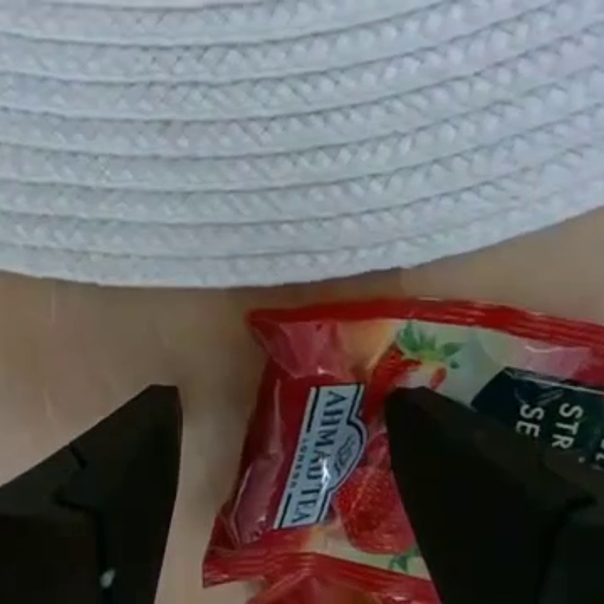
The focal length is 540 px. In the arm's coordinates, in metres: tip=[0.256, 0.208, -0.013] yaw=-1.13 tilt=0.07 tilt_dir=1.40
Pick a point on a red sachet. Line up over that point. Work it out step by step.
Red sachet: at (364, 500)
Going straight down, the gripper lands at: (285, 396)
Gap right in the image ≈ 0.015 m
Gap up in the image ≈ -0.014 m
Image right, in the arm's axes = (cos(yaw), sin(yaw)) = (cos(-1.13), sin(-1.13)) = (0.427, -0.904)
Image up, in the arm's axes = (-sin(yaw), cos(yaw)) = (0.904, 0.427)
Move = gap right × image right + gap up × image up = 0.015 × (0.427, -0.904) + (-0.014) × (0.904, 0.427) = (-0.006, -0.020) m
Target = tip + move = (0.256, 0.208) + (-0.006, -0.020) = (0.250, 0.188) m
Length of the move = √((-0.006)² + (-0.020)²) = 0.021 m
Lined up already (within 0.02 m)? 0.021 ≥ 0.02, so no
